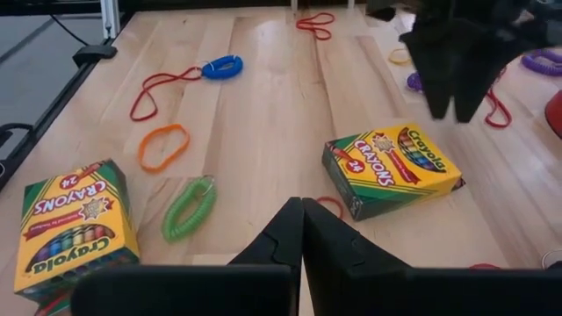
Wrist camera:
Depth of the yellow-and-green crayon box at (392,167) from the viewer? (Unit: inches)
roughly 9.6 in

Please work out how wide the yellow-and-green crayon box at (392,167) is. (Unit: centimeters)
roughly 9.9 cm

